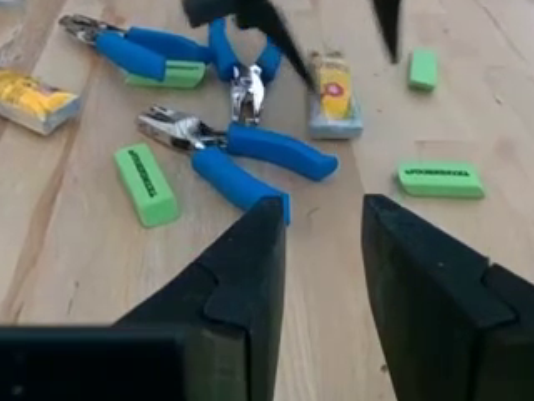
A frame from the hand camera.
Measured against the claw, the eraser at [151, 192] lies left.
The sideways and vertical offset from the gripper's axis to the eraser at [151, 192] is 8 cm left and 9 cm down.
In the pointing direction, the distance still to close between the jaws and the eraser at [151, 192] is 18 cm.
